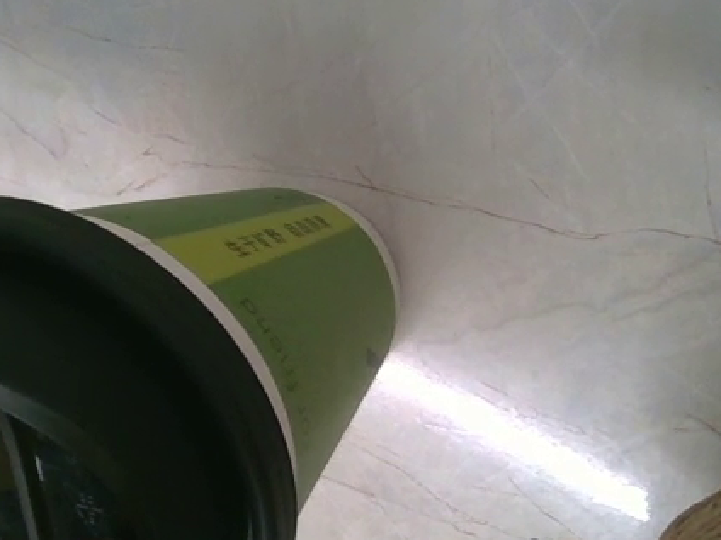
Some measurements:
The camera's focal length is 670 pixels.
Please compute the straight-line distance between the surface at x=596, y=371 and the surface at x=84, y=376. 5.6 in
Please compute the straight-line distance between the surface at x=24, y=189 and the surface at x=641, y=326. 8.1 in
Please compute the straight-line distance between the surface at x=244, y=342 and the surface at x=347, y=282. 2.2 in
